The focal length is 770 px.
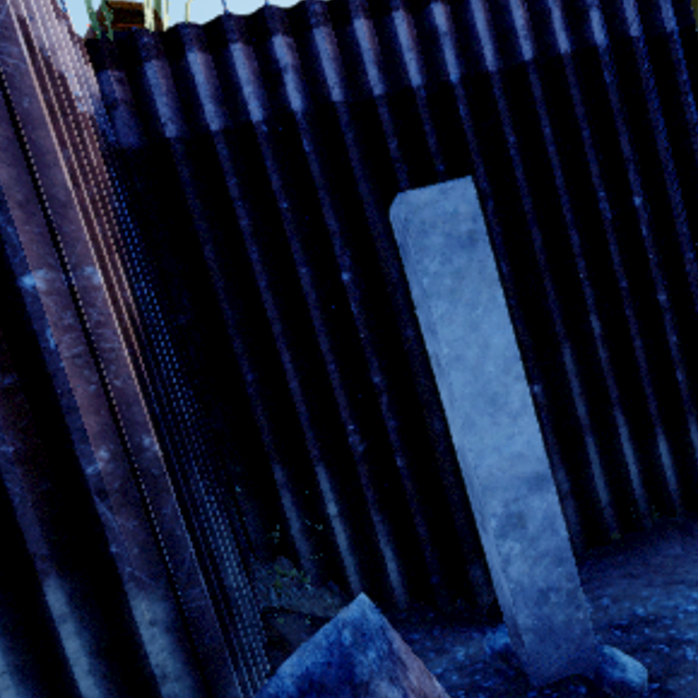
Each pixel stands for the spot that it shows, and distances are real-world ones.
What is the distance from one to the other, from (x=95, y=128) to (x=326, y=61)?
2.95 metres

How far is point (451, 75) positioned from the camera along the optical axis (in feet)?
32.9

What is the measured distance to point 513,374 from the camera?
6.15 m

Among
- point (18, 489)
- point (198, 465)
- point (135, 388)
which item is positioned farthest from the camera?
point (198, 465)

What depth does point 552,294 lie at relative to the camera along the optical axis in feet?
32.7

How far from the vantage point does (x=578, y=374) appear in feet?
32.8

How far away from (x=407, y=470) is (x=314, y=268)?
9.09 feet

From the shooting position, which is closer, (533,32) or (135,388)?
(135,388)

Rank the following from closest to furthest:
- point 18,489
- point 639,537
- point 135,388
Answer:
point 18,489 → point 135,388 → point 639,537

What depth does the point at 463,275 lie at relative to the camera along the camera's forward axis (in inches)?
243

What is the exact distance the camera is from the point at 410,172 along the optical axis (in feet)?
32.9

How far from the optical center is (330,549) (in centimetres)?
968

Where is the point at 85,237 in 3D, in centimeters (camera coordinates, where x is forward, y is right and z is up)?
(599, -183, 75)

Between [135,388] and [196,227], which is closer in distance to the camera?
[135,388]

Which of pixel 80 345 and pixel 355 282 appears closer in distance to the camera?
pixel 80 345

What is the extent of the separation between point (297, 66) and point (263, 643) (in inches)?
268

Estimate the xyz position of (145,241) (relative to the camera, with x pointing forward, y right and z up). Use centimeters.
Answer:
(949, -225, 115)

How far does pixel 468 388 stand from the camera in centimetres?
611

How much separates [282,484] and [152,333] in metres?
2.69

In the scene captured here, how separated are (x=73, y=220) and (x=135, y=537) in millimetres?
2298

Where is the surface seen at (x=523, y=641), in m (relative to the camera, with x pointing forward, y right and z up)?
(6.03, 1.46, -2.44)

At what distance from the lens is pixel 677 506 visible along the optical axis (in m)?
9.91

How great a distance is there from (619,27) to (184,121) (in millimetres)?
5684
